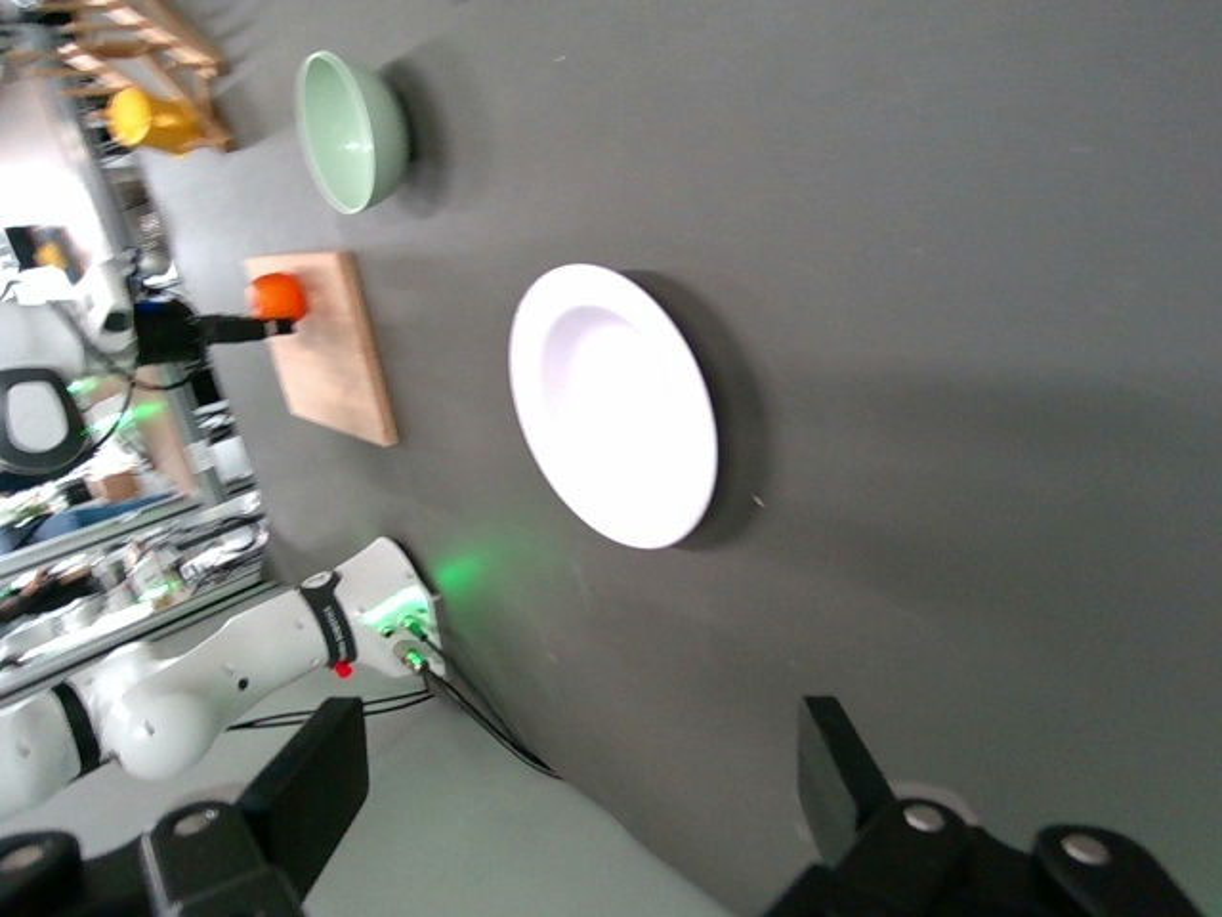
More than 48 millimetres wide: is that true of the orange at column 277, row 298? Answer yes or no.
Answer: Yes.
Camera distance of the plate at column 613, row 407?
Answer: 578 millimetres.
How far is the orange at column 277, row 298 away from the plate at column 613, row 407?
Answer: 564 millimetres.
